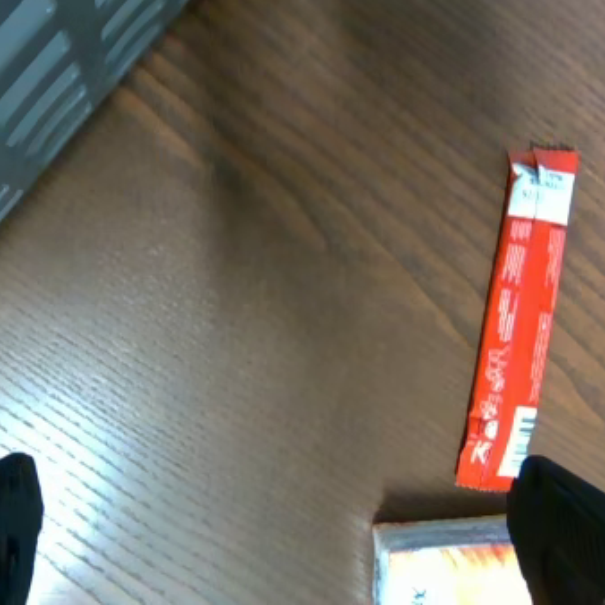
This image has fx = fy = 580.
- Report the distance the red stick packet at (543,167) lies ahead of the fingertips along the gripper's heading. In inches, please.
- About 7.4 in along the axis.
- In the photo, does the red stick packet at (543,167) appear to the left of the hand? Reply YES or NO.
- NO
